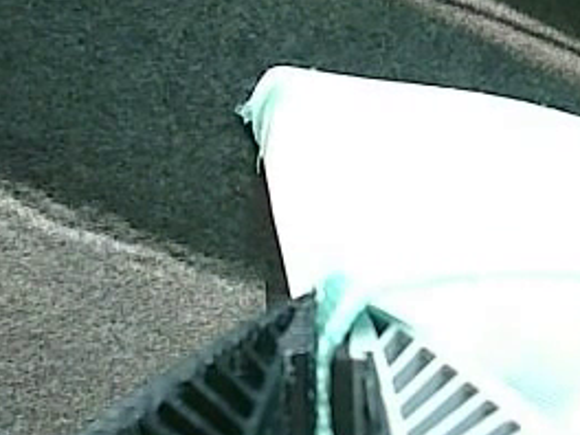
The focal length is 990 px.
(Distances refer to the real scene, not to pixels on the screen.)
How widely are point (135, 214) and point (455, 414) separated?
0.205 metres

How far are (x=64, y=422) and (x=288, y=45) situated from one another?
0.433ft

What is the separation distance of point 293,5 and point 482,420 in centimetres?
22.7

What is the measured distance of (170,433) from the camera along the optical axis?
0.109 metres

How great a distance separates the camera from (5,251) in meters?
0.302

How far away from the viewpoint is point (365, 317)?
15.0 centimetres

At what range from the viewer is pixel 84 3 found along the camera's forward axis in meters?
0.312

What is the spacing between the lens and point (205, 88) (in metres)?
0.313

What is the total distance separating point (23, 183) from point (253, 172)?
2.64 inches

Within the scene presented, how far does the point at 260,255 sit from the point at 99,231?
4.8cm

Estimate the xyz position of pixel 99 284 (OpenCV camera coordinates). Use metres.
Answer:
(-0.056, 0.020, 0.304)

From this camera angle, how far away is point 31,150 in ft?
1.004

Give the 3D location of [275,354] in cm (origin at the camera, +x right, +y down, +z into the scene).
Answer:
(-0.2, 1.9, 13.6)

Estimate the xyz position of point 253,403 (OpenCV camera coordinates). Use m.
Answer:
(-0.004, 0.023, 0.123)

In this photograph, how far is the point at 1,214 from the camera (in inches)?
11.93

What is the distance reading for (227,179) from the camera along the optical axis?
0.311 m

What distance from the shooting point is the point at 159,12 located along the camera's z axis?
1.031 ft
